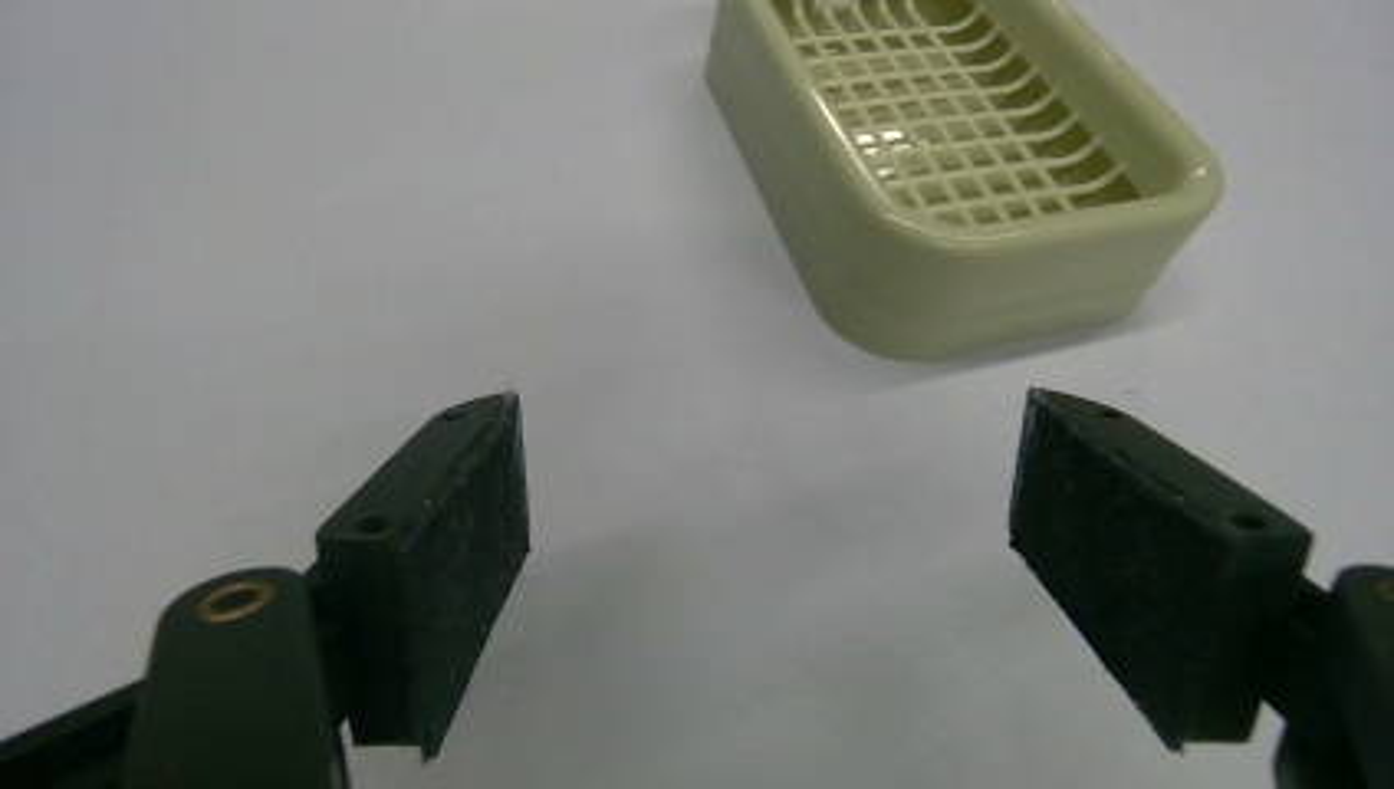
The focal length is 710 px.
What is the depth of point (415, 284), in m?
0.156
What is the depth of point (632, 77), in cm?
20.2
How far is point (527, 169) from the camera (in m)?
0.178
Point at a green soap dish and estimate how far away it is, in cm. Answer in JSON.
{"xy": [991, 182], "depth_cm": 16.8}
